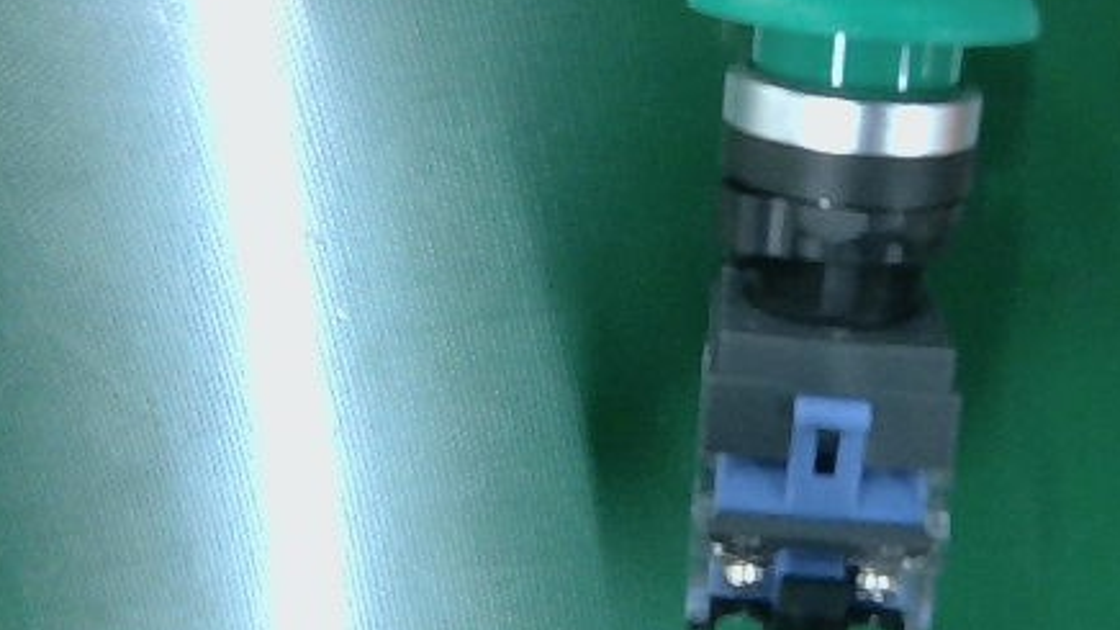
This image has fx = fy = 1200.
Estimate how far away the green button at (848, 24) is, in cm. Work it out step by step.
Real size ≈ 3.7 cm
Endpoints: (700, 11), (1022, 41)
Size in pixels = √((1022 - 700)² + (41 - 11)²) = 323 px
Depth = focal length · real size / size in pixels = 1200 · 3.7 / 323 = 13.7 cm
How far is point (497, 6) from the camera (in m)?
0.153
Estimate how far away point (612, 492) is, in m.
0.173
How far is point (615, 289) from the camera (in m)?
0.164
